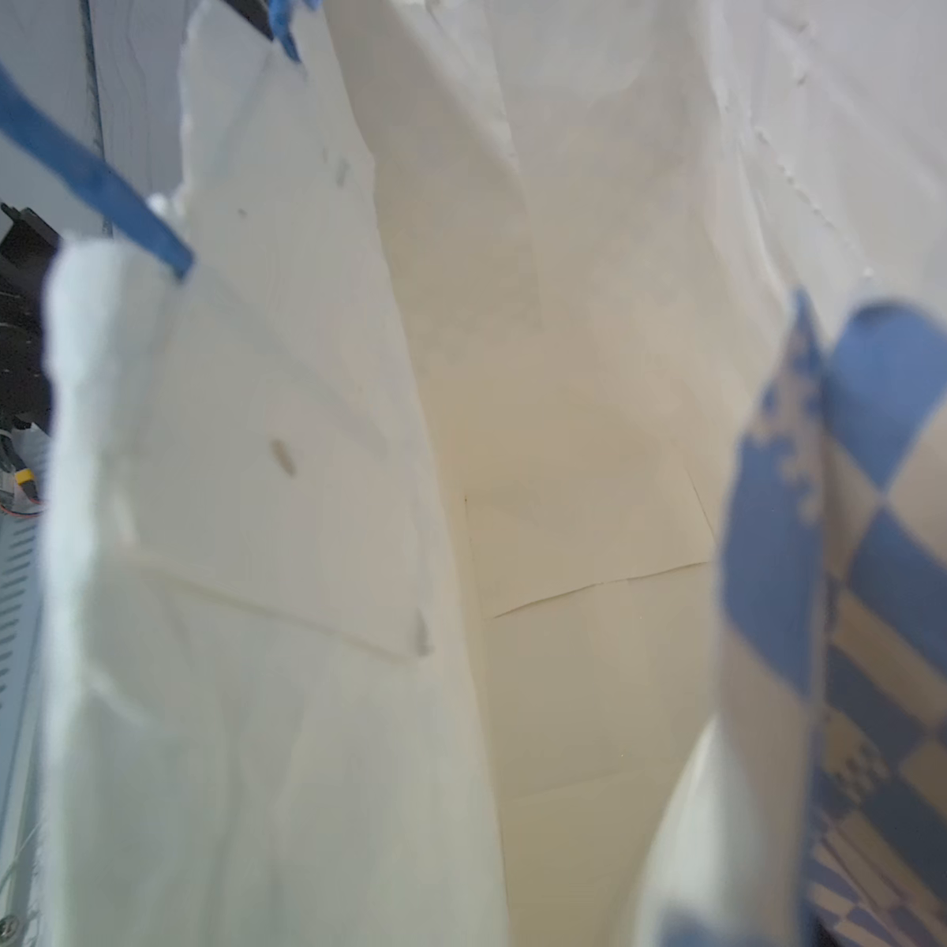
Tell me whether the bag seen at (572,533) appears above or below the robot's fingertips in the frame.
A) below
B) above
B)

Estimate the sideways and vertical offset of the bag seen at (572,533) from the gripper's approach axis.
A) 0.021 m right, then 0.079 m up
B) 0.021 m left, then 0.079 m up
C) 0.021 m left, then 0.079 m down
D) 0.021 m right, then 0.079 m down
D)

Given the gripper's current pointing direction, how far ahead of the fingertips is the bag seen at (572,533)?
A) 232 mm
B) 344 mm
A)

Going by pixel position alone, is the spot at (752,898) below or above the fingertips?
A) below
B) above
A)

